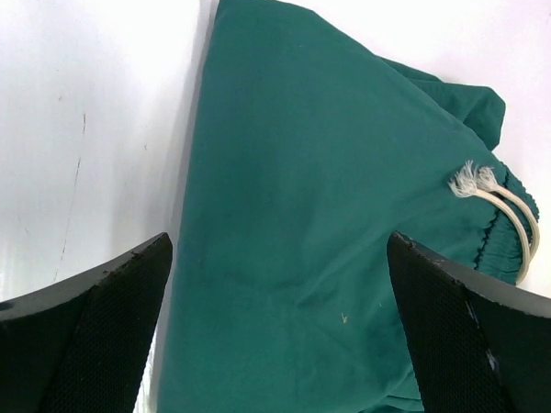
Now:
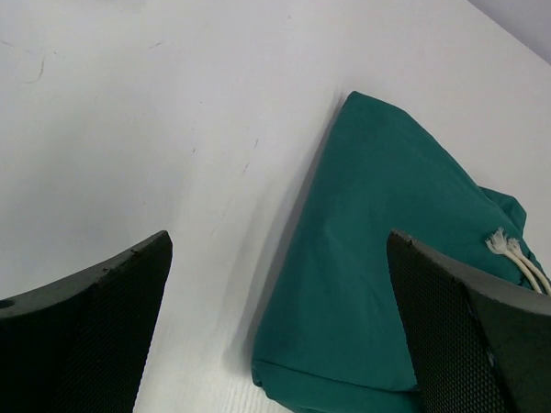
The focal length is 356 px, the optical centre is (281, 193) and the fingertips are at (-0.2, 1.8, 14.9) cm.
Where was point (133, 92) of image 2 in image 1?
out of view
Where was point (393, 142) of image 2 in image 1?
[299, 74]
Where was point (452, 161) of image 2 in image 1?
[393, 73]
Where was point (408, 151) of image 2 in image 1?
[324, 84]
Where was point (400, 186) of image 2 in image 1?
[320, 143]
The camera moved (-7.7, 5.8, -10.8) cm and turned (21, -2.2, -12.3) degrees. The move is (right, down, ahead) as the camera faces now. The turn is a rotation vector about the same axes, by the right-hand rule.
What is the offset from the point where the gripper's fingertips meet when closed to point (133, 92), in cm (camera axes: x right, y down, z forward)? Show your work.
In image 1: out of view, so can't triangulate
Depth ≈ 27.9 cm
Right of the camera = (x - centre x) · depth / focal length = (133 - 281) · 27.9 / 356 = -11.6 cm
Down from the camera = (y - centre y) · depth / focal length = (92 - 193) · 27.9 / 356 = -7.9 cm
Offset = (right, down, depth) - fingertips = (-11.6, -7.9, 27.9) - (-0.2, 1.8, 14.9) = (-11.4, -9.7, 13.0) cm
Is that point where the fingertips would close? no
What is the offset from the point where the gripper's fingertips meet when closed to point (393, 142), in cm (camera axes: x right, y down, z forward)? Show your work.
In image 1: (299, 74)
Lens distortion: small
Without the rotation = (299, 74) rotated by (-21, 2.2, 12.3) degrees = (322, 215)
Shift in y = 215 - 142 = 73 px
Pixels from centre = 215 - 193 = 22 px
Depth = (focal length · move down - pixels from centre · move ahead) / shift = (356 · 5.8 - 22 · (-10.8)) / 73 = (2064.8 - (-237.6)) / 73 = 2302.4 / 73 = 31.5 cm
Right of the camera = (x - centre x) · depth / focal length = (393 - 281) · 31.5 / 356 = 9.9 cm
Down from the camera = (y - centre y) · depth / focal length = (142 - 193) · 31.5 / 356 = -4.5 cm
Offset = (right, down, depth) - fingertips = (9.9, -4.5, 31.5) - (-0.2, 1.8, 14.9) = (10.1, -6.3, 16.6) cm
Is that point where the fingertips would close? no
